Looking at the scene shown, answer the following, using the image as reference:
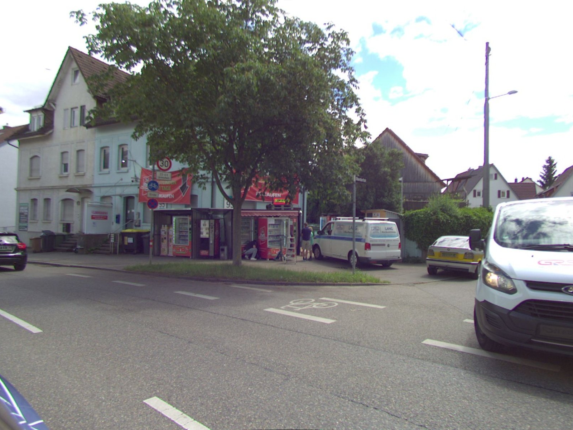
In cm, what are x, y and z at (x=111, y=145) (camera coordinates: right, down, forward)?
(-1073, -415, 2209)

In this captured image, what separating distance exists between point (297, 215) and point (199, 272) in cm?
771

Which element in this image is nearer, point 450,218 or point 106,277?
point 106,277

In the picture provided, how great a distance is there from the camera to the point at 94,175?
22798mm

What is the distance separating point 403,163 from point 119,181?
1656cm

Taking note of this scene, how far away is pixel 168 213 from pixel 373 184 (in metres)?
10.9

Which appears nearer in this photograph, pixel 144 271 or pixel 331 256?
pixel 144 271

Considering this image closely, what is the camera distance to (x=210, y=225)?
16946 mm

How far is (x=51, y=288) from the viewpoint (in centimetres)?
884

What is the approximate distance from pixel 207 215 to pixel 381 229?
28.8ft

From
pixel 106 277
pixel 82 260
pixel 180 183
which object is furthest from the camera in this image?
pixel 180 183

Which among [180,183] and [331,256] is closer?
[331,256]

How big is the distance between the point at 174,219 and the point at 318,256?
730cm

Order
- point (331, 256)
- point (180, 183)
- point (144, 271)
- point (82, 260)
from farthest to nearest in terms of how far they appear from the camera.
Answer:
point (180, 183) > point (82, 260) > point (331, 256) > point (144, 271)

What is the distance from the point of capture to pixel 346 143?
12.5 metres

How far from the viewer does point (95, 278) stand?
11.3 meters

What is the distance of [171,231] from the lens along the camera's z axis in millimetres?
18201

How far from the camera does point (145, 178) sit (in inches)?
806

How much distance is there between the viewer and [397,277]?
12163mm

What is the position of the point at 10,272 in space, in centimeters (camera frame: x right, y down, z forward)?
(-961, 195, 1257)

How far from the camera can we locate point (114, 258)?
17944 millimetres

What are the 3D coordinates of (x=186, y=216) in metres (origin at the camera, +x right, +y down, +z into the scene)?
(-5.08, 0.09, 18.27)

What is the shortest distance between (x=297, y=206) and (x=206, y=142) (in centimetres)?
794
